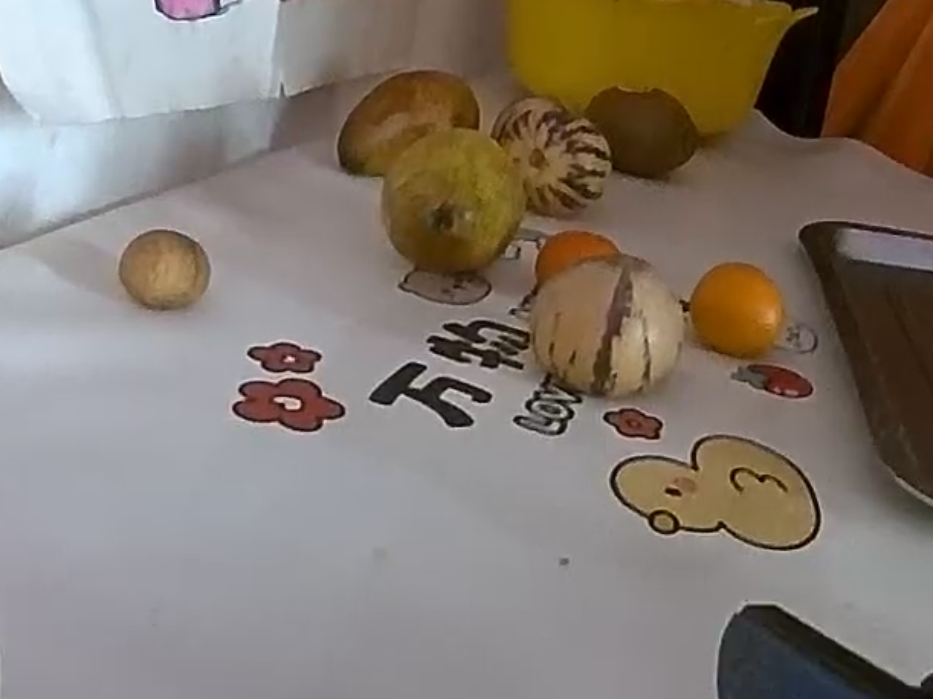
### When you look at this picture and think about how far things are from the camera, which would you say is nearer, the yellow bowl seen at (579,35) or the small round brown fruit seen at (164,269)? Use a full sentence.
Of the two, the yellow bowl seen at (579,35) and the small round brown fruit seen at (164,269), the one nearest the camera is the small round brown fruit.

### Set the gripper width for the striped melon seen at (605,318): how wide is it? Use a full sentence.
The width of the striped melon seen at (605,318) is 5 centimetres.

### depth from camera for the striped melon seen at (605,318)
Use a full sentence.
In camera coordinates, the striped melon seen at (605,318) has a depth of 33 centimetres.

